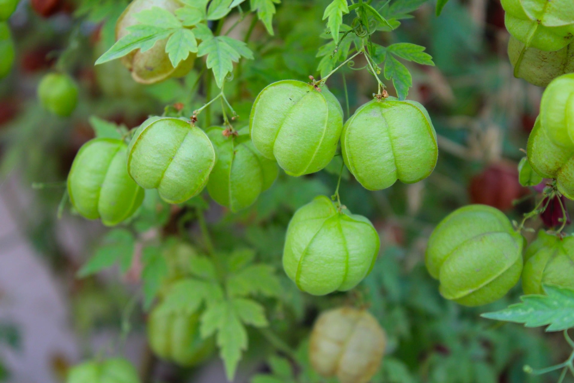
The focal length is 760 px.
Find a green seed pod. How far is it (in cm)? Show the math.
Location: (475, 255)
Edges: (467, 305), (483, 205)
Apparent size = √((483 - 467)² + (305 - 205)²) = 101 px
Actual size ≈ 3.1 cm
Depth = focal length · actual size / apparent size = 760 · 3.1 / 101 = 23.3 cm
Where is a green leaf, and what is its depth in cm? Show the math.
Location: (135, 41)
Edges: (96, 61), (171, 30)
Apparent size = √((171 - 96)² + (61 - 30)²) = 81 px
Actual size ≈ 2.5 cm
Depth = focal length · actual size / apparent size = 760 · 2.5 / 81 = 23.5 cm
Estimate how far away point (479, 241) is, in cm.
23.6
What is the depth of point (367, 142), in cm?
21.2
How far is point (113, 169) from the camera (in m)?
0.249
